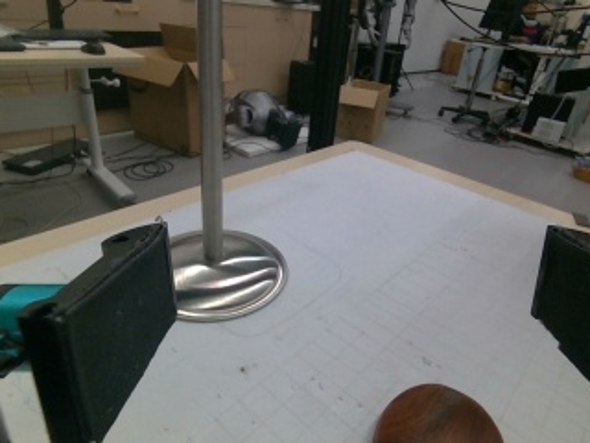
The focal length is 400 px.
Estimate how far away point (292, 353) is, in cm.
31.7
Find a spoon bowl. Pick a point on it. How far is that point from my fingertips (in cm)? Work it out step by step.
Where the fingertips would meet: at (347, 247), depth ≈ 11.4 cm
Spoon bowl: at (434, 419), depth ≈ 25.9 cm
Ahead = object depth - fingertip depth = 25.9 - 11.4 = 14.5 cm
Right of the fingertips ≈ 6.9 cm
Down from the fingertips ≈ 12.2 cm
Straight-line distance = sqrt(ahead^2 + right^2 + down^2) = sqrt(14.5^2 + 6.9^2 + 12.2^2) = 20.2 cm
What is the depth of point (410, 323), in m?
0.36
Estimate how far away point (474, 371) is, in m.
0.32
